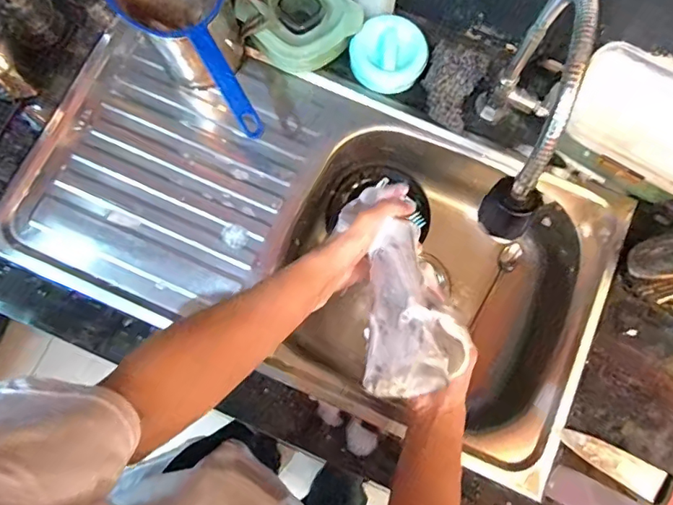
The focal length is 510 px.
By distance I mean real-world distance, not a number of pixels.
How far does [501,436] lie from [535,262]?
260 millimetres

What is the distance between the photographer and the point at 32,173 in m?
0.66

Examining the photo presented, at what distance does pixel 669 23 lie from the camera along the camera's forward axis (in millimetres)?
575

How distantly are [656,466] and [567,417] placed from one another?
0.12 m

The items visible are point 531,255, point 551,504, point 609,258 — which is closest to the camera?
point 551,504

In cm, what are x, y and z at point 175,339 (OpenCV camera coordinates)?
(-13.7, 7.4, 43.6)

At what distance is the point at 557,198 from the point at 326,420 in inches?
16.40

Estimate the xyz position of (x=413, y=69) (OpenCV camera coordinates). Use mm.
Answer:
(104, -244, 674)

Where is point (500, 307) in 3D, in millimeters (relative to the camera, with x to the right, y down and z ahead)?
(244, 82, 741)

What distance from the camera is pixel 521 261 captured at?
745mm

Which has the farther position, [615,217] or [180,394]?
[615,217]

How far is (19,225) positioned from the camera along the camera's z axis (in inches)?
25.27

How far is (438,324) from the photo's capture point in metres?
0.49

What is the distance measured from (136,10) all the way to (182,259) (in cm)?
30.7

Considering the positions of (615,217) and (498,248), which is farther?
(498,248)

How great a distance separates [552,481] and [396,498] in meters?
0.23

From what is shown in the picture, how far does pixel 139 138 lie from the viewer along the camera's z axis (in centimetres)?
68.2

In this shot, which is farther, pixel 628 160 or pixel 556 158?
pixel 556 158

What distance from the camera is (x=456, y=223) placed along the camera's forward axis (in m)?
0.78

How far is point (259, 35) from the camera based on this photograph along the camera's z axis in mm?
666

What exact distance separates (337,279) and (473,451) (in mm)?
287

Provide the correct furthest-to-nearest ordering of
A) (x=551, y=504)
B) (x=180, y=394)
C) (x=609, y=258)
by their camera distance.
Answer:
(x=609, y=258) > (x=551, y=504) > (x=180, y=394)

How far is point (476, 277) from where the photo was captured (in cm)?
76.8
